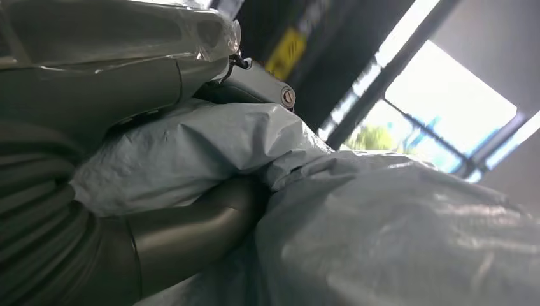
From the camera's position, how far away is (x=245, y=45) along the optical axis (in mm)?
277
